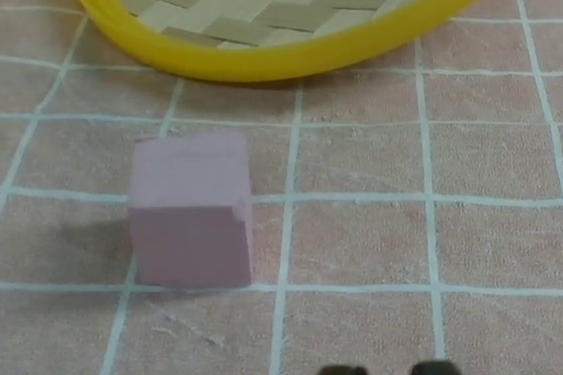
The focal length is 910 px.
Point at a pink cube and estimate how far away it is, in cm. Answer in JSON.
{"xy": [192, 192], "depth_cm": 27.1}
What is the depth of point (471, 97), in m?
0.37
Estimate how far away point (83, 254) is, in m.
0.30
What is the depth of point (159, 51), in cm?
36.7
